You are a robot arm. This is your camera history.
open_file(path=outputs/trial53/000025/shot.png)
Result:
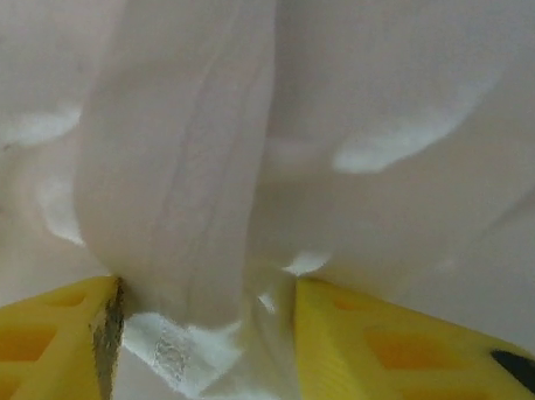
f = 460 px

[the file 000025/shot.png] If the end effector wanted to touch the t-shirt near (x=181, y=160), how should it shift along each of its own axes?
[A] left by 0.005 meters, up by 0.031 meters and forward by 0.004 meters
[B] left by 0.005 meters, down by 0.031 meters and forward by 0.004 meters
[A]

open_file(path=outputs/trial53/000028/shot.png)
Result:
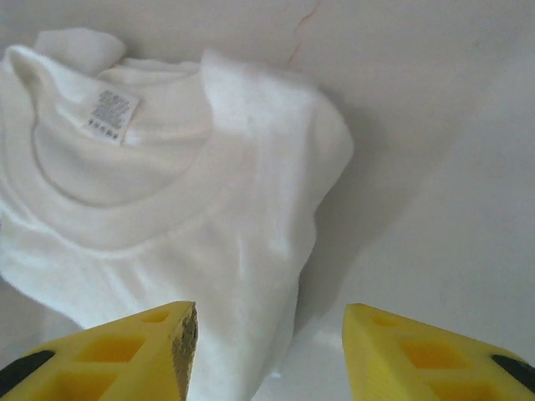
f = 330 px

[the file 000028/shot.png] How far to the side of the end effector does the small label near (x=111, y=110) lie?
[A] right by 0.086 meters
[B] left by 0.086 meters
[B]

